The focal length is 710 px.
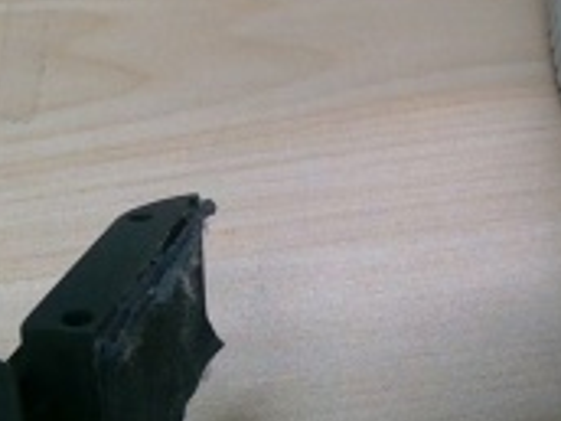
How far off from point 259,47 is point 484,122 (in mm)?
54

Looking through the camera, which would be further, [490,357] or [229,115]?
[229,115]

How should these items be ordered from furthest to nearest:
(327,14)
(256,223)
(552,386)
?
(327,14), (256,223), (552,386)

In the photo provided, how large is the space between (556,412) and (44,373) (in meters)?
0.080

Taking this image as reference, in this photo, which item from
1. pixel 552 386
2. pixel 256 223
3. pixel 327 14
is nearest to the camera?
pixel 552 386

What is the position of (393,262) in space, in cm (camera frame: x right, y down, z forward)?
(2.1, 1.0, 12.8)

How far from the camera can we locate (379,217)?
134 millimetres

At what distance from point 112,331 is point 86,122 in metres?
0.091

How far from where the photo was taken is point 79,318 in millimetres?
72

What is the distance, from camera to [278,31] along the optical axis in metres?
0.166

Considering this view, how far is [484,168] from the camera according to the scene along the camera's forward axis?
0.139 m

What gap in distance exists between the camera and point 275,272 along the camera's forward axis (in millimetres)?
128

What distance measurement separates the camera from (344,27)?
0.166m

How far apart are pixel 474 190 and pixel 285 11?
6.7 cm

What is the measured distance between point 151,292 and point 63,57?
0.334ft

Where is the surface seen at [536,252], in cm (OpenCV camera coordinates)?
(4.8, 0.8, 12.7)

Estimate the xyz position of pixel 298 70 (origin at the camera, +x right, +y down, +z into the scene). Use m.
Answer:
(0.004, -0.031, 0.158)

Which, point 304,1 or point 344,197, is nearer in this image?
point 344,197

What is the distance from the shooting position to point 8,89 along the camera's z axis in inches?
6.30

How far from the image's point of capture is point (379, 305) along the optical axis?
0.123 meters

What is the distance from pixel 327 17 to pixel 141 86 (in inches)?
1.82

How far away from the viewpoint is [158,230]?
0.288 feet

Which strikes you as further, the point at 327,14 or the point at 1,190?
the point at 327,14
